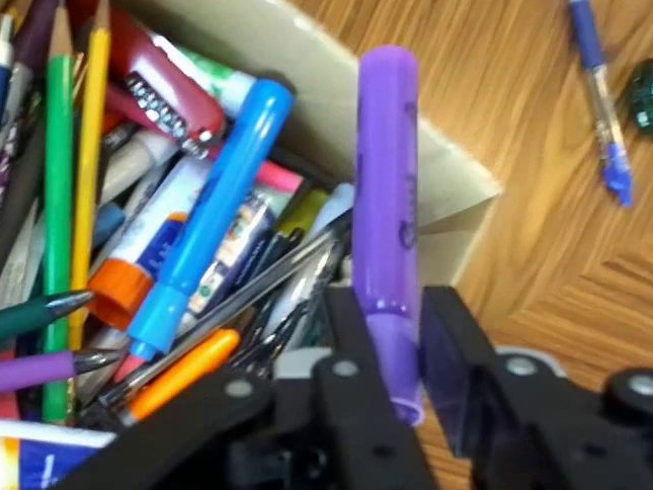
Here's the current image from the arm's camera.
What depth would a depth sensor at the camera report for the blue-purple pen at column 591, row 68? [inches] Its depth is about 18.1 in.
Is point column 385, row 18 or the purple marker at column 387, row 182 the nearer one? The purple marker at column 387, row 182, I think.
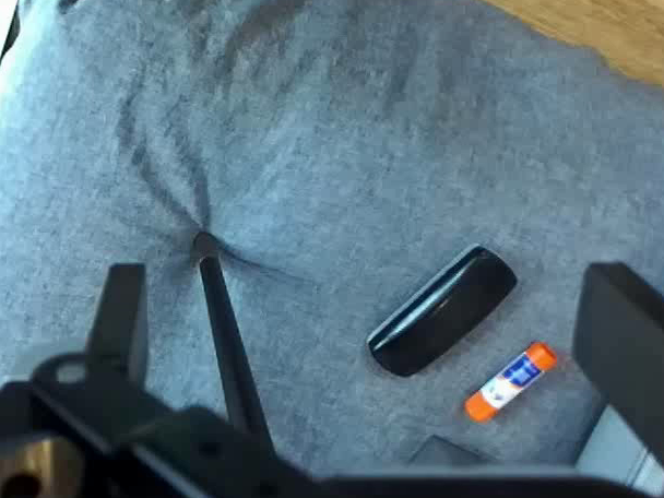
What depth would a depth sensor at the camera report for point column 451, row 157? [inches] Its depth is about 32.4 in.
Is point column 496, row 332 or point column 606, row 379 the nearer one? Point column 606, row 379, I think.
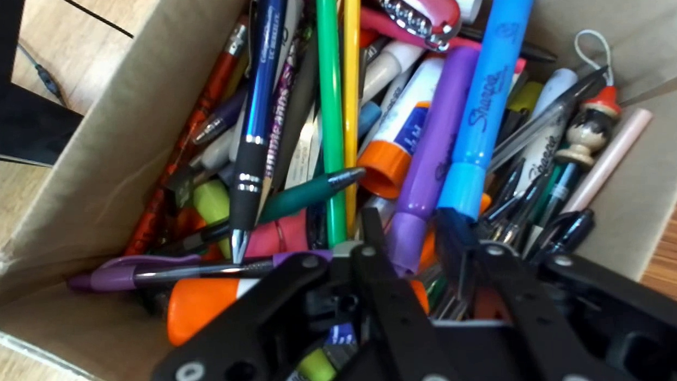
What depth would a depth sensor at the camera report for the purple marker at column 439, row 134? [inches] Its depth is about 7.1 in.
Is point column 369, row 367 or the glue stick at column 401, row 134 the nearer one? Point column 369, row 367, I think.
